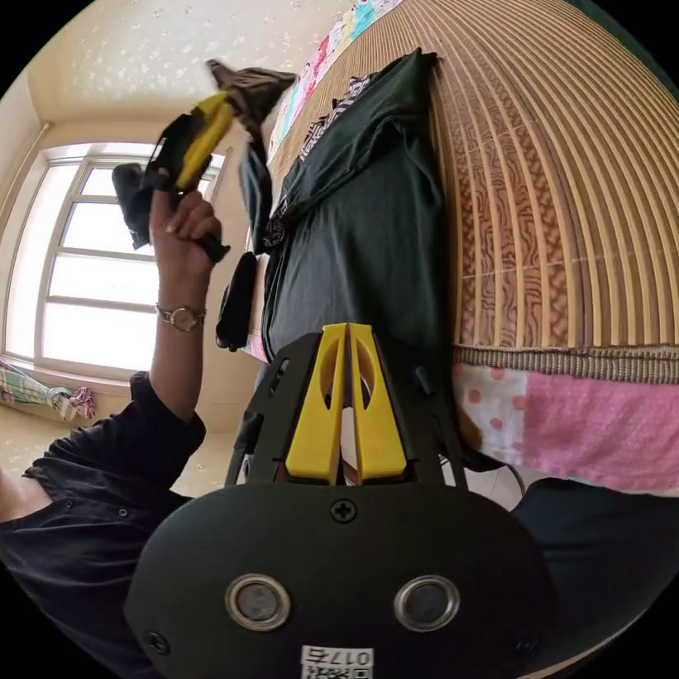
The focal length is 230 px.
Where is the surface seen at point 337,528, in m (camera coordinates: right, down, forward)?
(-0.001, 0.042, 0.042)

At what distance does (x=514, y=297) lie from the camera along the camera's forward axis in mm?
103

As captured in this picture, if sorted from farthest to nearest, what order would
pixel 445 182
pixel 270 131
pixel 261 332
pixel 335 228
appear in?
pixel 270 131 > pixel 261 332 > pixel 335 228 > pixel 445 182

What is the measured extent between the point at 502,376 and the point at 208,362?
1719 mm

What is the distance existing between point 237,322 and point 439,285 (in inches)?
30.64

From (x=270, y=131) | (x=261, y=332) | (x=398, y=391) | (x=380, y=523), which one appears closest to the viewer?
(x=380, y=523)

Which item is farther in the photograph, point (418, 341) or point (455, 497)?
point (418, 341)

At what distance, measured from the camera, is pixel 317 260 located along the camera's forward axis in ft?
0.99

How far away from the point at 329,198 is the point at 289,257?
15.3cm

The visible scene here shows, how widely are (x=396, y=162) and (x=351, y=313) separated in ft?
0.52

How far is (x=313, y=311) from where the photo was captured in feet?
0.98

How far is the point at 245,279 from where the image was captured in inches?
30.61

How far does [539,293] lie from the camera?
0.09 meters

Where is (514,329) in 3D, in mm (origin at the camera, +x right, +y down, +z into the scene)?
(93, -5, 103)

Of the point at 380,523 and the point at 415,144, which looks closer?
the point at 380,523

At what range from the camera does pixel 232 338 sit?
795 mm

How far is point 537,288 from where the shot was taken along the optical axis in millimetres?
92

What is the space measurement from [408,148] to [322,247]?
0.548ft

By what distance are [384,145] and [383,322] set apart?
187 mm

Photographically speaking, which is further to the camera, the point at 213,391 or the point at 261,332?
the point at 213,391

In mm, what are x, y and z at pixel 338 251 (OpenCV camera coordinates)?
(-1, -99, 252)

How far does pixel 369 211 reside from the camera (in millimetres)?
218

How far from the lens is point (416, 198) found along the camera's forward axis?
0.539 ft
